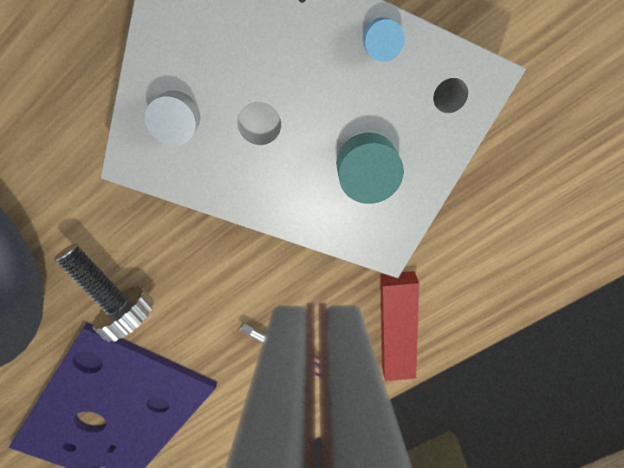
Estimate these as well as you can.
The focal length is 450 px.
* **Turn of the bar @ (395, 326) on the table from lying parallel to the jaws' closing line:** 85 degrees
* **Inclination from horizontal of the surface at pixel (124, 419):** 0 degrees
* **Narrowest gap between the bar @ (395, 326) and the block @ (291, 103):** 27 millimetres
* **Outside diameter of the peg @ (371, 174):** 39 millimetres
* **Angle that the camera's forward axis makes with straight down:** 30 degrees
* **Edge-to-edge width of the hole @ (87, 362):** 27 millimetres
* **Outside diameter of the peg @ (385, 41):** 21 millimetres
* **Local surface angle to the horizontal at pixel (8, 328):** 20 degrees
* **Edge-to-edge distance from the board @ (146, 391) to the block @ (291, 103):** 170 millimetres
